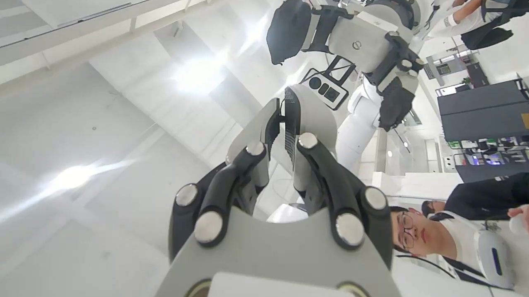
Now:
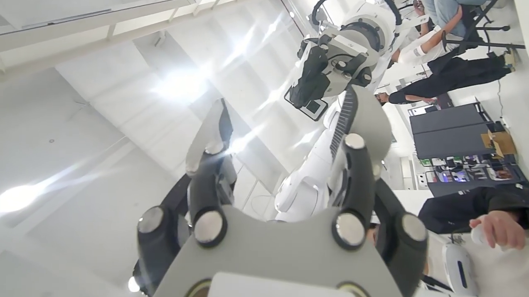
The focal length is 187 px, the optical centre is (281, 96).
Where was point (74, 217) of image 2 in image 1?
[119, 195]
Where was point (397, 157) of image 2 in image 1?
[422, 139]
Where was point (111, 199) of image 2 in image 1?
[149, 179]
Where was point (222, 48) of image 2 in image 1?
[238, 35]
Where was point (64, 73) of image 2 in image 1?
[97, 67]
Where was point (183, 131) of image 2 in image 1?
[206, 118]
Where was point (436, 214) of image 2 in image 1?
[468, 200]
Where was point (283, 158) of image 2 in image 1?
hidden
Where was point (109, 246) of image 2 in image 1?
[150, 219]
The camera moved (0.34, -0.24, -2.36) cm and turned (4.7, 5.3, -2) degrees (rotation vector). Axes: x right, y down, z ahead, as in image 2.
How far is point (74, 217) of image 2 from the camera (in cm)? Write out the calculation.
In image 1: (119, 195)
Lens distortion: small
Without the rotation = (119, 195) rotated by (-4.7, -5.3, 2) degrees = (72, 219)
Disparity in x = 72 − 74 = -2 px, too small to triangulate
Depth ≈ 333.2 cm
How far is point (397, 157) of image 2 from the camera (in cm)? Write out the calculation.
In image 1: (422, 139)
Lens distortion: small
Without the rotation = (422, 139) rotated by (-4.7, -5.3, 2) degrees = (398, 157)
Disparity in x = 398 − 397 = 1 px, too small to triangulate
Depth ≈ 673.3 cm
